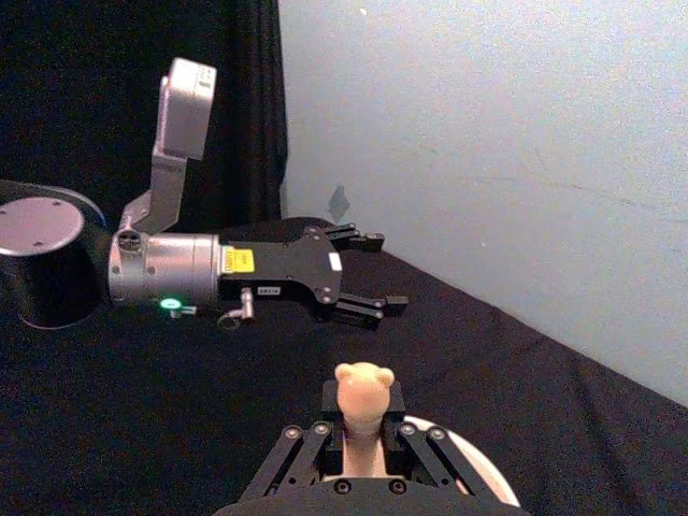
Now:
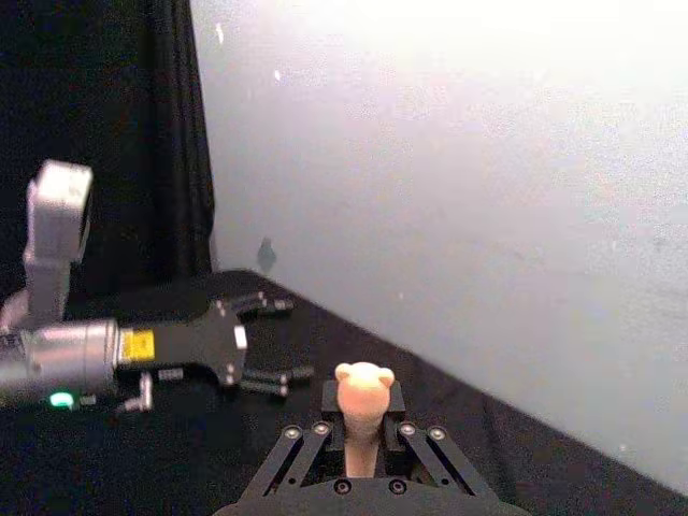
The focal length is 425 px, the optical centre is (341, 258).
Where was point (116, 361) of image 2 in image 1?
[220, 273]
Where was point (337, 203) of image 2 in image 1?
[419, 147]
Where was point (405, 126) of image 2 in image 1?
[506, 60]
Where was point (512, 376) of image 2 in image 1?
[603, 333]
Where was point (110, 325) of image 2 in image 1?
[214, 239]
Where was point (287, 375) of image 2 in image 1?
[381, 301]
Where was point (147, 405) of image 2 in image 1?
[249, 315]
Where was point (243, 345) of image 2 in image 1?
[338, 269]
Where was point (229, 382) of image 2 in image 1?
[326, 301]
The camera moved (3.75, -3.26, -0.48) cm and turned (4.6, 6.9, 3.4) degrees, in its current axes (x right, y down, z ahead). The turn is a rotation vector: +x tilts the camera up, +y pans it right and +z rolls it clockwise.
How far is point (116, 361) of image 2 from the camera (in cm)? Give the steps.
Same point in image 1: (220, 273)
Lens distortion: small
Corrected for the turn = (220, 273) rotated by (-4.6, -6.9, -3.4) degrees = (164, 318)
Parallax in x = 164 - 116 = 48 px
Pixels from centre = 164 - 341 = -177 px
Depth = (focal length * move right - pixels from centre * move ahead) / parallax = (425 * 3.75 - (-177) * (-0.48)) / 48 = (1593.75 - 84.96) / 48 = 1508.79 / 48 = 31.4 cm
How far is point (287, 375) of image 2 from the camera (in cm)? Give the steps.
Same point in image 1: (381, 301)
Lens distortion: small
Corrected for the turn = (381, 301) rotated by (-4.6, -6.9, -3.4) degrees = (333, 335)
Parallax in x = 333 - 287 = 46 px
Pixels from centre = 333 - 341 = -8 px
Depth = (focal length * move right - pixels from centre * move ahead) / parallax = (425 * 3.75 - (-8) * (-0.48)) / 46 = (1593.75 - 3.84) / 46 = 1589.91 / 46 = 34.6 cm
